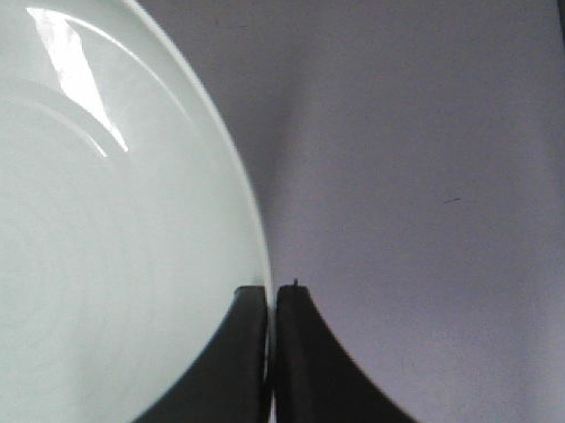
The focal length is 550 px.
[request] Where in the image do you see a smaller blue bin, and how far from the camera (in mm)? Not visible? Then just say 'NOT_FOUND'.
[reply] NOT_FOUND
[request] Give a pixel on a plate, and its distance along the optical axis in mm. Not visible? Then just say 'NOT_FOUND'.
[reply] column 51, row 228, 166 millimeters
